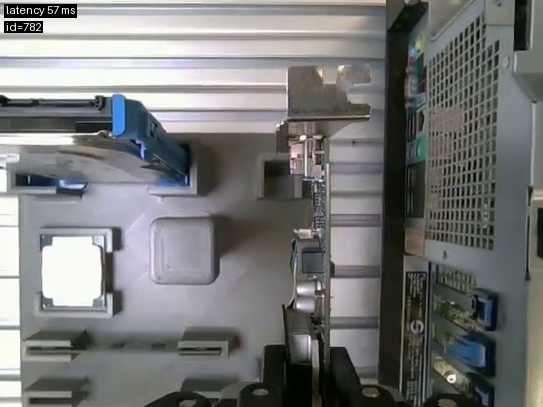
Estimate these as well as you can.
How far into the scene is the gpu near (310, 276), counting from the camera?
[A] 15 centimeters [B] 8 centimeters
A
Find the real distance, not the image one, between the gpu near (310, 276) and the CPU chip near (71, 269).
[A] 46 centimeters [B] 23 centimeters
B
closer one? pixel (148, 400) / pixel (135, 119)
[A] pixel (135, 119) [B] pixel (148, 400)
A
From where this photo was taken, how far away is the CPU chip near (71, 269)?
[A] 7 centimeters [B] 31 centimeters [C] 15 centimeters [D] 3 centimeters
B
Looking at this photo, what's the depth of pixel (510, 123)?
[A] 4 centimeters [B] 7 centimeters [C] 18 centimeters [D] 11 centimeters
C
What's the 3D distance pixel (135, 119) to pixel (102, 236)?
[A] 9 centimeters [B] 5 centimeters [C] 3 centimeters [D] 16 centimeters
D
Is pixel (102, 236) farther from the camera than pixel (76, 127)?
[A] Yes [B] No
A
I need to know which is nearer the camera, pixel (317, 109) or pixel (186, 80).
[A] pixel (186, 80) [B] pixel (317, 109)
B
